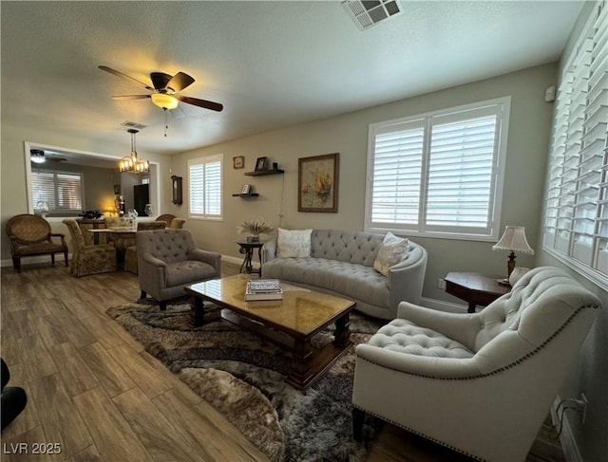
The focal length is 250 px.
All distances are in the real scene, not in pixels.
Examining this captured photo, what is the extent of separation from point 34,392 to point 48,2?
267cm

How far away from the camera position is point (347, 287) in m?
2.83

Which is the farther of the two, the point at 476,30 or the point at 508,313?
the point at 476,30

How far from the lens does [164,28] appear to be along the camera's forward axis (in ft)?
6.75

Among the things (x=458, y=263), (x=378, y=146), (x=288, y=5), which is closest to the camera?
(x=288, y=5)

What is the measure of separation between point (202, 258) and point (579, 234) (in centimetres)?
357

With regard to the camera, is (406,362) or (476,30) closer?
(406,362)

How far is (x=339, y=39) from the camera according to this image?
2.14 meters

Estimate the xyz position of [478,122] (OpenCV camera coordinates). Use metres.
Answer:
(1.92, -1.20, 2.81)

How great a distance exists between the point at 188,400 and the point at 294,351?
717mm

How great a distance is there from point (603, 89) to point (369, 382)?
1842 millimetres

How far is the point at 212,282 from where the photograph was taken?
263cm

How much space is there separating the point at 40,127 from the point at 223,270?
4218mm

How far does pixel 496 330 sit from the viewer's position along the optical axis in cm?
137

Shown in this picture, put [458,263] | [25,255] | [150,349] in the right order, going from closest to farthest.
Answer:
1. [150,349]
2. [458,263]
3. [25,255]

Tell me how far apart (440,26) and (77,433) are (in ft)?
11.7

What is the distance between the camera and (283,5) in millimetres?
1797

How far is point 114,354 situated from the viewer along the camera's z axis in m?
2.07

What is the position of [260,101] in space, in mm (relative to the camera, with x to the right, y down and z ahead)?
(-578, -1740, 3400)

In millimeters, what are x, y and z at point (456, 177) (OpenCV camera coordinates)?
(1758, -613, 2932)

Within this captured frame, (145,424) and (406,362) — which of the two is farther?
(145,424)

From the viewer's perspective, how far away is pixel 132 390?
1.68 meters

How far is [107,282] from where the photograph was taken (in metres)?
3.98
